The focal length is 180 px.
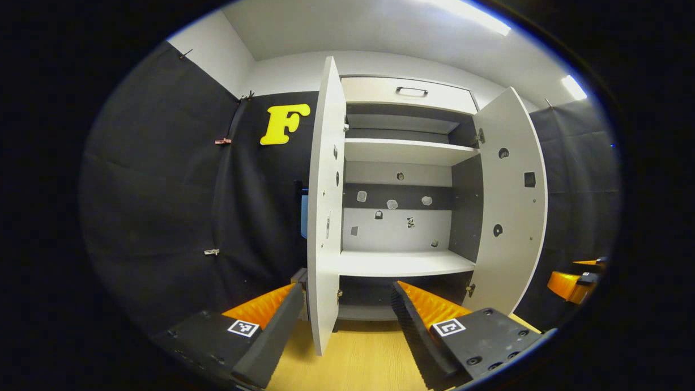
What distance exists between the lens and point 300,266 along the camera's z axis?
0.87m

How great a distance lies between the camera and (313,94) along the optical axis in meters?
0.93

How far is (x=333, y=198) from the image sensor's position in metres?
0.38

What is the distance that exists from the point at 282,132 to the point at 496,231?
1085 millimetres

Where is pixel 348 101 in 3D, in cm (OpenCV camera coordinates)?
(0.5, -35.7, 53.4)

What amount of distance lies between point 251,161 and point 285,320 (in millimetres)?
993

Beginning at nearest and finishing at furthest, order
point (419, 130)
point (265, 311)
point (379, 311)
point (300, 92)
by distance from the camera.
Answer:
point (265, 311) < point (379, 311) < point (419, 130) < point (300, 92)

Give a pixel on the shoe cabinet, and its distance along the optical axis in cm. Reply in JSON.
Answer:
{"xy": [404, 263], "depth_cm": 57.0}

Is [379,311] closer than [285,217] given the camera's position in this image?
Yes

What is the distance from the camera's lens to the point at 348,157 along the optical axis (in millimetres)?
755

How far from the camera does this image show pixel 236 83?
951 mm

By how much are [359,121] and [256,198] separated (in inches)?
26.03

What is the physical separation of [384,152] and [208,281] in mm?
1224

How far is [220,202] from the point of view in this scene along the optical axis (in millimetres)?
810

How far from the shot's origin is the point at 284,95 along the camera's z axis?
0.94m

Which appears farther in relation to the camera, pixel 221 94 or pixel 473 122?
pixel 221 94

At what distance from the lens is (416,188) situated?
30.77 inches

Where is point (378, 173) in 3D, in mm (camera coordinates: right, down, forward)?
(140, -113, 813)
